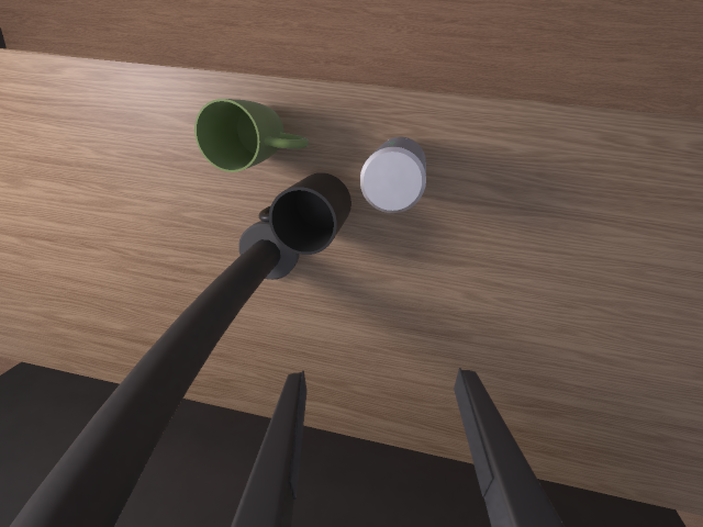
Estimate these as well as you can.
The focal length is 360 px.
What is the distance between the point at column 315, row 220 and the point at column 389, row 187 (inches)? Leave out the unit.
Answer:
7.1
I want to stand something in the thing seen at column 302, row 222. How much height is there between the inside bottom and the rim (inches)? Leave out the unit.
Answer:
3.6
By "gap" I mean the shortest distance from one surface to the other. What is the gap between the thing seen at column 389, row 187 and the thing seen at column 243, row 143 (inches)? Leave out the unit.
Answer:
3.1
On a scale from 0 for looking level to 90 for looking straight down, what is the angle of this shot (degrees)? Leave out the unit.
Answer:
64
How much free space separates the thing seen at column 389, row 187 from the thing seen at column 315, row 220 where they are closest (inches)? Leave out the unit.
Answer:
1.7
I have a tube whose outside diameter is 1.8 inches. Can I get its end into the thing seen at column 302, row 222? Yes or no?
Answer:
yes
